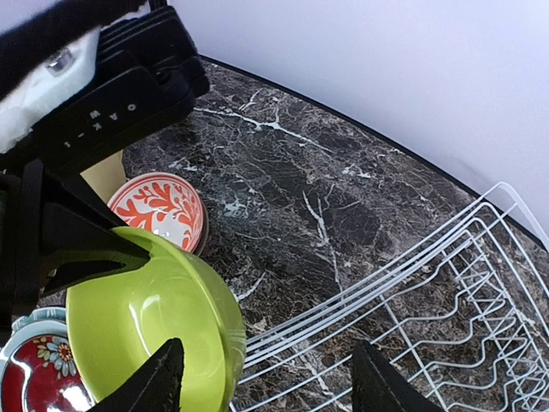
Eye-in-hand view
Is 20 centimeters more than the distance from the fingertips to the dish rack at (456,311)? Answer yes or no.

No

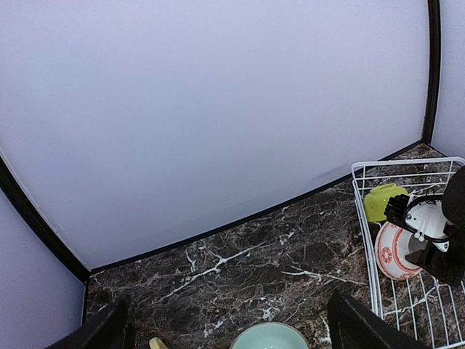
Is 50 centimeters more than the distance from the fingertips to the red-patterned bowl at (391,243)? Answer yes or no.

Yes

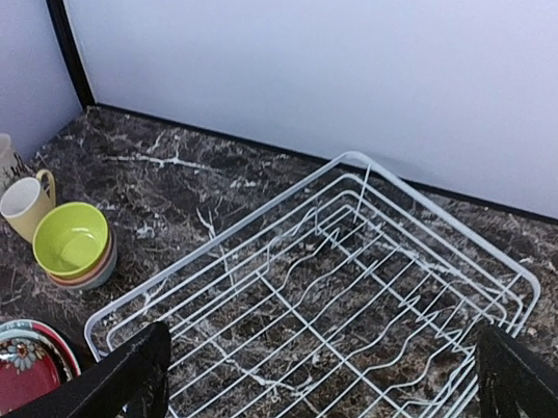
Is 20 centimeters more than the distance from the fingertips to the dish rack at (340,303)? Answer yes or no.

No

